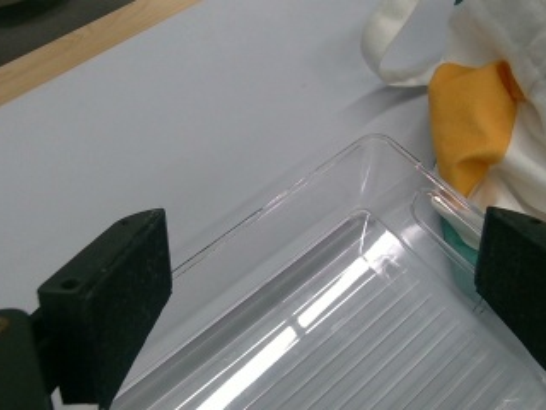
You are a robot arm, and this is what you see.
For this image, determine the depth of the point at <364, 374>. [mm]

I'd estimate 200 mm.

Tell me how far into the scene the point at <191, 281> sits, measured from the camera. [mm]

Its depth is about 239 mm.

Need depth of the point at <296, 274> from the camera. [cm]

Its depth is about 23.3 cm.

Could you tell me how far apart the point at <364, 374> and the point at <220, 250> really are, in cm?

I get 11.5 cm.

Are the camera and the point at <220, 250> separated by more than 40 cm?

no

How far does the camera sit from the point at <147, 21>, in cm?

That's 42.3 cm.

